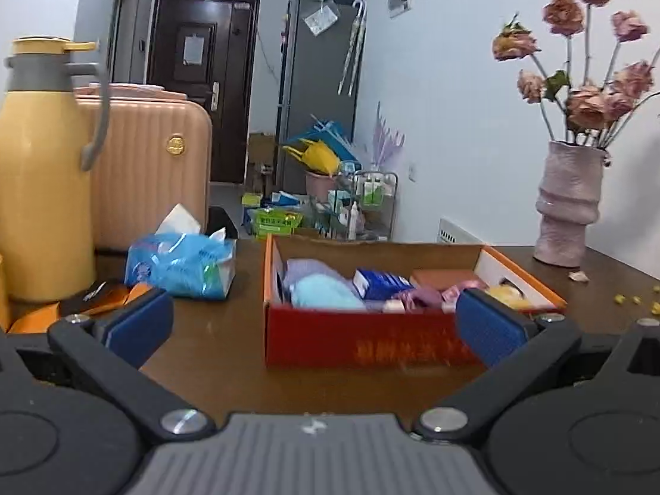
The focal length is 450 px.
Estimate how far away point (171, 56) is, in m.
4.615
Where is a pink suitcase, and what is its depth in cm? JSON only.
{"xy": [152, 173], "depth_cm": 61.4}
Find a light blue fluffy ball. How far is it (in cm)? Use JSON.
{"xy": [324, 296], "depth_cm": 48.6}
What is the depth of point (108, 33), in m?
3.178
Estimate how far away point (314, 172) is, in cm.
306.6
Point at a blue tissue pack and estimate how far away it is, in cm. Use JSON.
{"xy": [182, 264], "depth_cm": 52.7}
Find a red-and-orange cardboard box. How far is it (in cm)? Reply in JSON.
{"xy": [366, 342], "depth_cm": 40.7}
